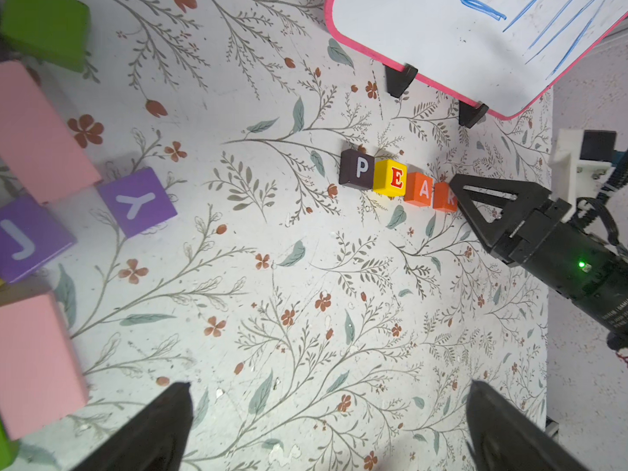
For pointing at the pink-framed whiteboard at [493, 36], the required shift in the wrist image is up.
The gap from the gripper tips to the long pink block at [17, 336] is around 16.0 centimeters.
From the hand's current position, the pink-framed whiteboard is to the right.
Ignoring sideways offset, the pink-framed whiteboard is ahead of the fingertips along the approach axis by 27.9 centimeters.
